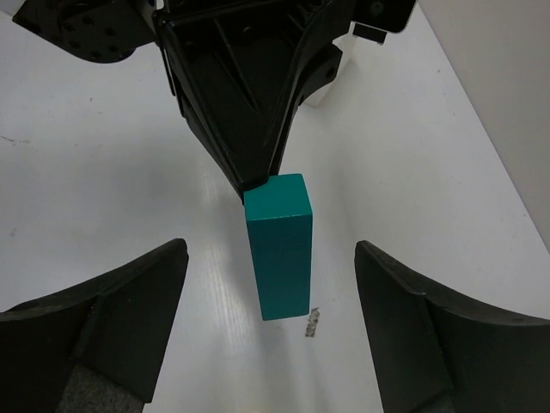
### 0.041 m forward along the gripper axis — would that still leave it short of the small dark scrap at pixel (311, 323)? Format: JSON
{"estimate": true}

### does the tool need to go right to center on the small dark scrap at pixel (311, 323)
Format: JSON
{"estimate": true}

